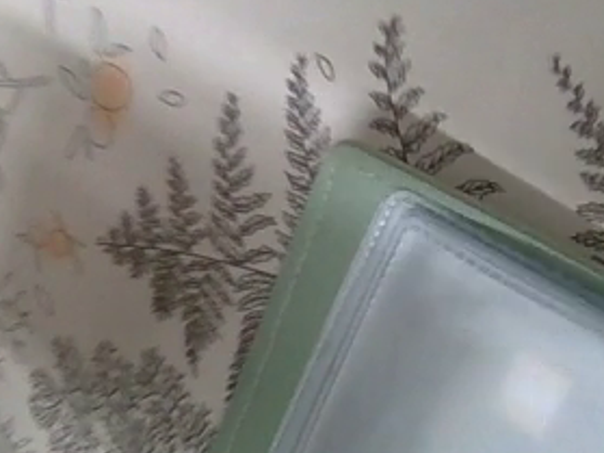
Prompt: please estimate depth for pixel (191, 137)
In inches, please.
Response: 7.0 inches

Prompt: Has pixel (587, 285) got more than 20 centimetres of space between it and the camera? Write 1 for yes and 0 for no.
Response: 0

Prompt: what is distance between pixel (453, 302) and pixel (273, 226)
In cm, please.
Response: 4.5 centimetres

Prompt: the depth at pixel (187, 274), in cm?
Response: 18.4 centimetres

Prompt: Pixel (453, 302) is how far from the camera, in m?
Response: 0.136 metres

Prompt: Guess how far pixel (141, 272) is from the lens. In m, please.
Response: 0.192 metres

